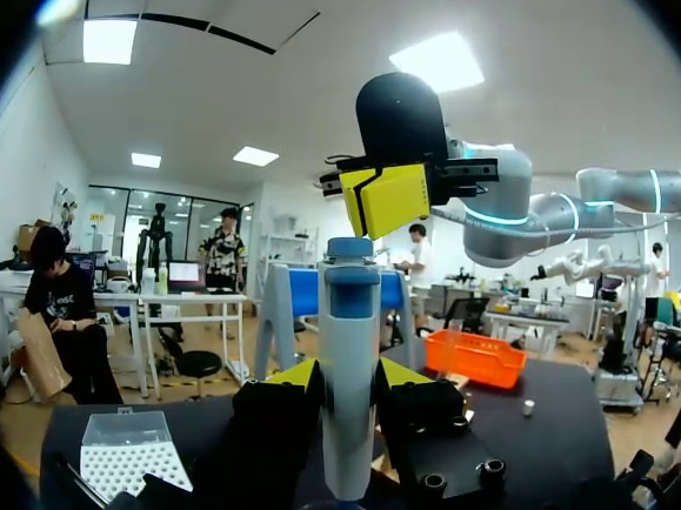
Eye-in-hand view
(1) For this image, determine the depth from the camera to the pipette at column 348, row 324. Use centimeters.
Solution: It's 9.4 cm away.
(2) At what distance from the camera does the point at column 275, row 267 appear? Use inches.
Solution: Close to 13.1 in.
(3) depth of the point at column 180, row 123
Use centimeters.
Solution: It's roughly 239.9 cm from the lens.
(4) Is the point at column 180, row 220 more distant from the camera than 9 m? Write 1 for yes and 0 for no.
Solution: 0
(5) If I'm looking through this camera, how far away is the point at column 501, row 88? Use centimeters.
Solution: The camera is 147.3 cm from the point at column 501, row 88.
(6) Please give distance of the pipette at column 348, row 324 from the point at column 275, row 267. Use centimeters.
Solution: ~25.6 cm
